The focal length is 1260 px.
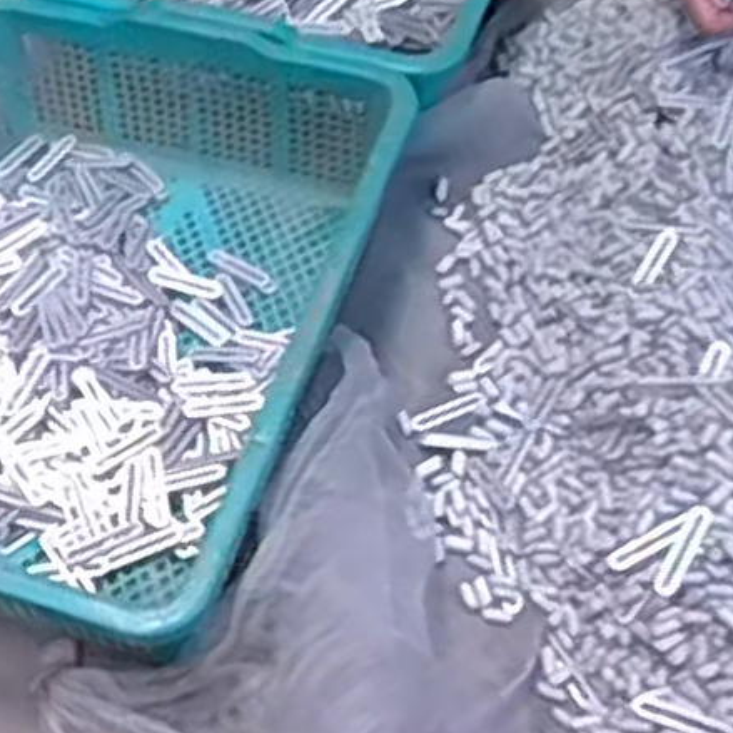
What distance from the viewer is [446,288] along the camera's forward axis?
1.01m

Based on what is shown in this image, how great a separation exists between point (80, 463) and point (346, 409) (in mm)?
195

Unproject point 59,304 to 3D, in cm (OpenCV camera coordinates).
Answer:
(-23.2, -4.7, 93.8)

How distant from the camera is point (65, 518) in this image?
33.47 inches

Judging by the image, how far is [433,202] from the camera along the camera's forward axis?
1062mm

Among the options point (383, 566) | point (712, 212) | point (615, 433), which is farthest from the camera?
point (712, 212)

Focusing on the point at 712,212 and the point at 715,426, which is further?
the point at 712,212

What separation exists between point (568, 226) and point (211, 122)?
302 millimetres

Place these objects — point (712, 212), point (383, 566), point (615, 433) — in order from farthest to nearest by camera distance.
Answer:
point (712, 212)
point (615, 433)
point (383, 566)

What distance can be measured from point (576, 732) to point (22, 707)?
35.1cm

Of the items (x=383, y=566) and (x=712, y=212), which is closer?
(x=383, y=566)

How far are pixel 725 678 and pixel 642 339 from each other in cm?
24.7

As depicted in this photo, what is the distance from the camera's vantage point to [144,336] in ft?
3.09

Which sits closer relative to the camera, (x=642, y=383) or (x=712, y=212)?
(x=642, y=383)

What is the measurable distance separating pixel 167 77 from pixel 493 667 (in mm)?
542

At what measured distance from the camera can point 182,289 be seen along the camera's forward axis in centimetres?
98.3

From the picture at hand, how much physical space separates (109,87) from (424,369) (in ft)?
1.19

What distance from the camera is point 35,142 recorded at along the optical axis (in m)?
1.09

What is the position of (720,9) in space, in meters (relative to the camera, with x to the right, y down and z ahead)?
(0.275, -0.279, 1.034)

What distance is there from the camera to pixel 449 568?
864 mm

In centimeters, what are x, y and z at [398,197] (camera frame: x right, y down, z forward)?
(2.4, -13.6, 104.1)

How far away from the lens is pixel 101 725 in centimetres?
74.0

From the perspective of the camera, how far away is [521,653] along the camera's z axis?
2.705 ft
